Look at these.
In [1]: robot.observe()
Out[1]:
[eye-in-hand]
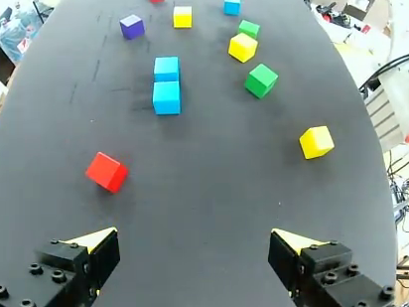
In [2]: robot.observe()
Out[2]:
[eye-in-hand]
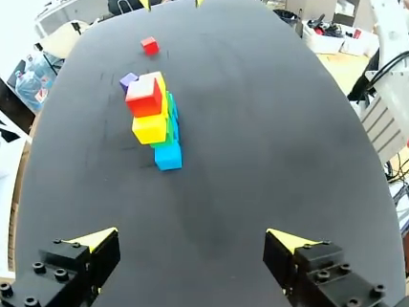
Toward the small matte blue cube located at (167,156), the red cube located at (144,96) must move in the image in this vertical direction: down.
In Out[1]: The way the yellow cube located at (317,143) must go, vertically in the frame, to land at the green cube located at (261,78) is up.
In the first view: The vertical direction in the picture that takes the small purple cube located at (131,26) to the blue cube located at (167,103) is down.
